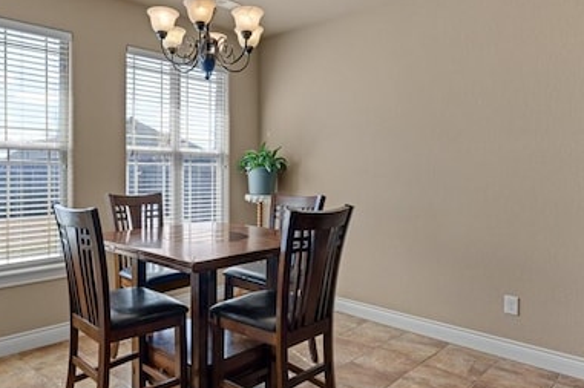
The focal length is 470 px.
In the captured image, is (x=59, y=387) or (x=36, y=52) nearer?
(x=59, y=387)

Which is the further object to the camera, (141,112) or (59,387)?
(141,112)

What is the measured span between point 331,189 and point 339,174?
0.17m

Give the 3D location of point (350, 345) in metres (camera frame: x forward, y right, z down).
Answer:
(3.67, 0.41, 1.13)

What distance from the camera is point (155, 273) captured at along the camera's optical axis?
3094mm

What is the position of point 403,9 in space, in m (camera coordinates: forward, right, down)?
(4.00, 0.90, -1.53)

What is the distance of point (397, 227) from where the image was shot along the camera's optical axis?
415cm

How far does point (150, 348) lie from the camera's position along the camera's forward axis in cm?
257

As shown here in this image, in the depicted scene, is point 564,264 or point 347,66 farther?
point 347,66

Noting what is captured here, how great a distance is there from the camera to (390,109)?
4.14 meters

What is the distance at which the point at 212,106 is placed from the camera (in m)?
4.62

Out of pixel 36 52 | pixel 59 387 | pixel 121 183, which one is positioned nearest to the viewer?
pixel 59 387

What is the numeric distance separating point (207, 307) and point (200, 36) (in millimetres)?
1485

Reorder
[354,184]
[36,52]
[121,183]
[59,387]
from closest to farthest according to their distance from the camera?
[59,387]
[36,52]
[121,183]
[354,184]

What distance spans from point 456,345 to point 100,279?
2859 millimetres

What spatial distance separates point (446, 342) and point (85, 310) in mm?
2815

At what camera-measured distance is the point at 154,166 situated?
160 inches

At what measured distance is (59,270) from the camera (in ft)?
10.9

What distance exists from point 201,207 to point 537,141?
284 cm

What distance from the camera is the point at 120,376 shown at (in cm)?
285

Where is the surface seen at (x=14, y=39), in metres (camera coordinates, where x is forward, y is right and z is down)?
(3.02, -1.99, -1.11)

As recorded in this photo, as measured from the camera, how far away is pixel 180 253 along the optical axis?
2.22 meters

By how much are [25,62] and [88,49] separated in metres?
0.51
